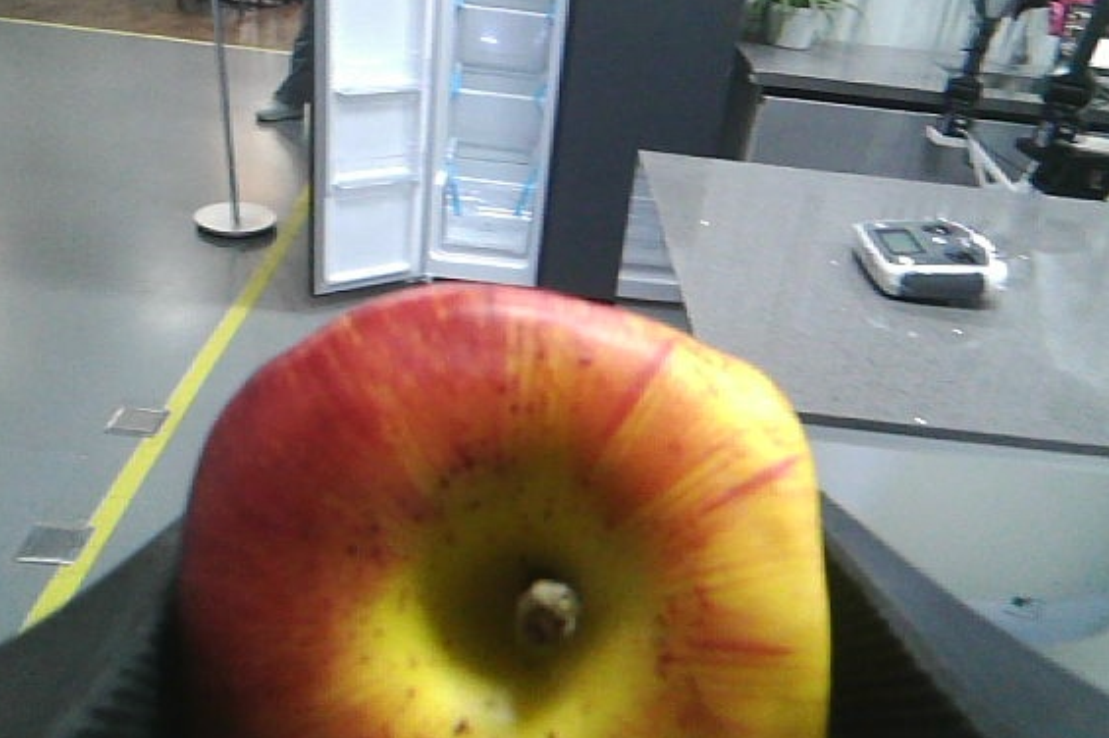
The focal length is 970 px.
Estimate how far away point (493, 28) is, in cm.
333.9
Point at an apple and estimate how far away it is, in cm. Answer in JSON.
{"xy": [503, 558], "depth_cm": 9.2}
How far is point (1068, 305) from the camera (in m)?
1.21
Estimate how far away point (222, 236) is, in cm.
341.4
